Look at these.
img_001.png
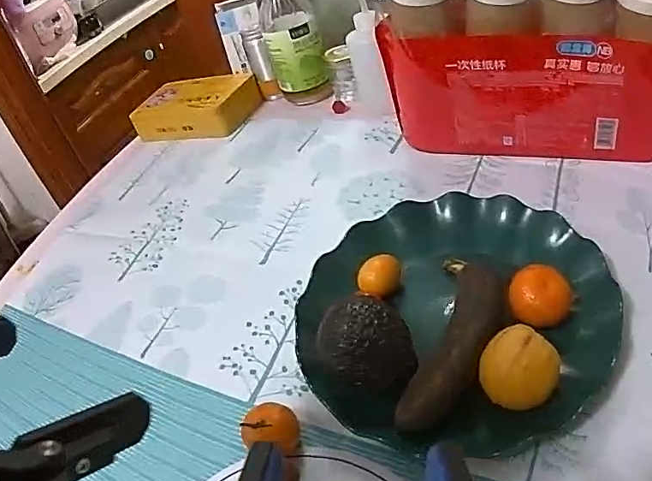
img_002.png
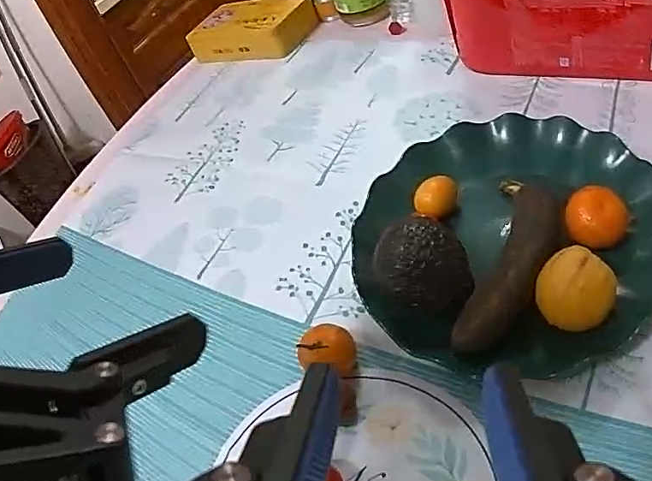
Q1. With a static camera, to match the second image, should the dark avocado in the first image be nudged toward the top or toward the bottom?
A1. toward the top

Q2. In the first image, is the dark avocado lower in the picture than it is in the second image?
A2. yes

